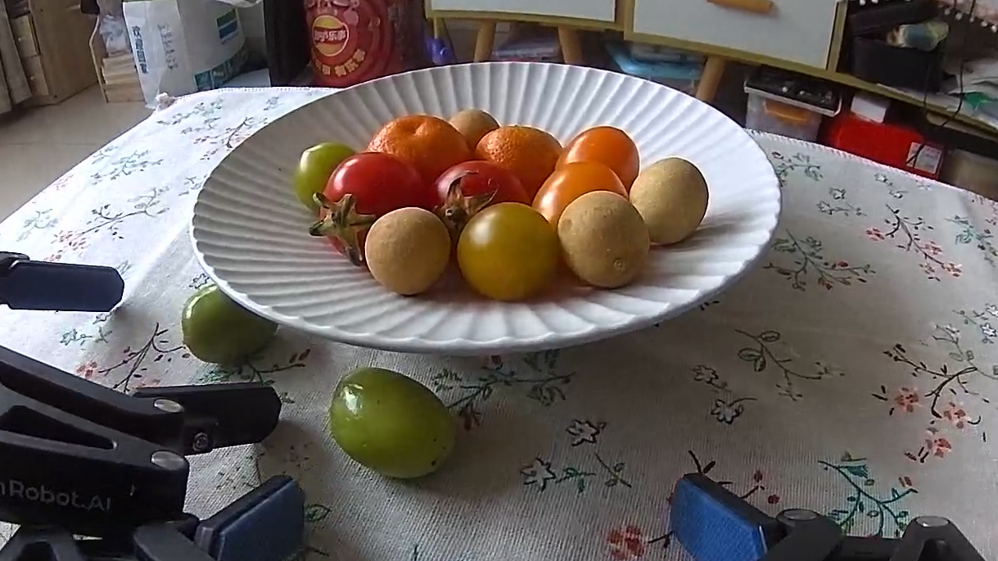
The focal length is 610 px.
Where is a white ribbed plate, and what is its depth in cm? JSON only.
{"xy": [254, 242], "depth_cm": 18.9}
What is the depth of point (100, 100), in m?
1.515
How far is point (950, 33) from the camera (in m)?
0.726
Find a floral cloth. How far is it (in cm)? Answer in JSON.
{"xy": [923, 350], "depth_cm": 18.9}
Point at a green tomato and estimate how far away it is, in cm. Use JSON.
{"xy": [386, 420], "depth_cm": 14.8}
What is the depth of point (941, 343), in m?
0.191
